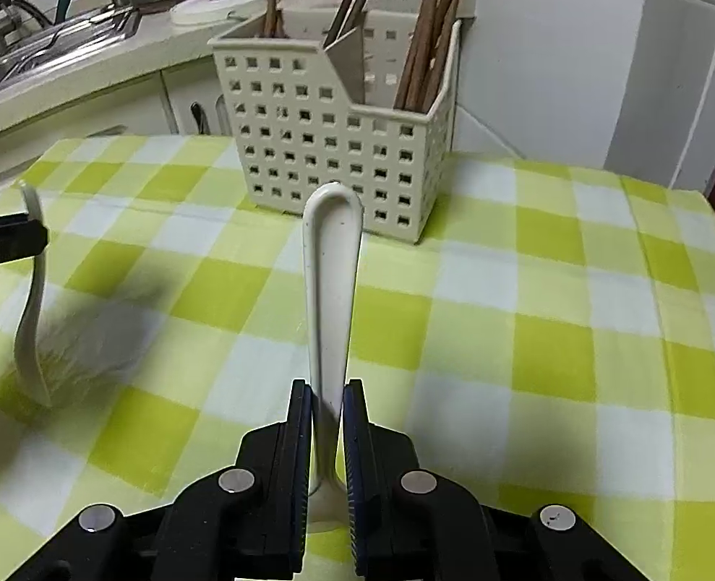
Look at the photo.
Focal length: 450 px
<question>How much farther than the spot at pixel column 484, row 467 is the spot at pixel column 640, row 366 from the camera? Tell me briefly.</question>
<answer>My estimate is 3.4cm.</answer>
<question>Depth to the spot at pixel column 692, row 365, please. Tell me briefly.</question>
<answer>Its depth is about 24.5cm.</answer>
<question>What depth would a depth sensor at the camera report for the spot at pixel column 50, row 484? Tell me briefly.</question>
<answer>Depth: 20.2cm.</answer>
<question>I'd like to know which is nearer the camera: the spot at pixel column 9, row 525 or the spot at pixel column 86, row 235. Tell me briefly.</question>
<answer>The spot at pixel column 9, row 525, by the look of it.</answer>
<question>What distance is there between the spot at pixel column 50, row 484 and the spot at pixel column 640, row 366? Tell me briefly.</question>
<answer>Around 37.9cm, point to point.</answer>
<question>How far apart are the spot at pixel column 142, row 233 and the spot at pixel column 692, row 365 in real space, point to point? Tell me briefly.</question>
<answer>Best guess: 44.1cm.</answer>
